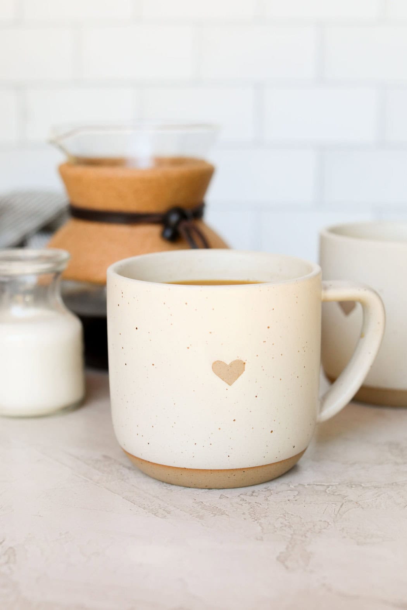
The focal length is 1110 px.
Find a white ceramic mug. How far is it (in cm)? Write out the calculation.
Location: (225, 362)
Opposite edges: (112, 399), (383, 311)
Size in the image = √((383 − 112)² + (399 − 311)²) = 285 px
Physical size ≈ 12.2 cm
Depth = focal length × physical size ÷ size in the image = 1110 × 12.2 ÷ 285 = 47.5 cm
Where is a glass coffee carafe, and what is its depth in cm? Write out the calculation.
Location: (128, 207)
Opposite edges: (86, 360), (166, 124)
Size in the image = √((166 − 86)² + (360 − 124)²) = 249 px
Physical size ≈ 13.8 cm
Depth = focal length × physical size ÷ size in the image = 1110 × 13.8 ÷ 249 = 61.5 cm
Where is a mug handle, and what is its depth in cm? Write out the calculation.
Location: (362, 345)
Opposite edges: (335, 413), (364, 285)
Size in the image = √((364 − 335)² + (413 − 285)²) = 131 px
Physical size ≈ 6.0 cm
Depth = focal length × physical size ÷ size in the image = 1110 × 6.0 ÷ 131 = 50.8 cm
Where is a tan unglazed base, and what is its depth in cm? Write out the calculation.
Location: (214, 476)
Opposite edges: (134, 464), (295, 463)
Size in the image = √((295 − 134)² + (464 − 463)²) = 161 px
Physical size ≈ 7.0 cm
Depth = focal length × physical size ÷ size in the image = 1110 × 7.0 ÷ 161 = 48.3 cm
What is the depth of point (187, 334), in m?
0.46
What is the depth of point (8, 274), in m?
0.57
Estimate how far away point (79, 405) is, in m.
0.59
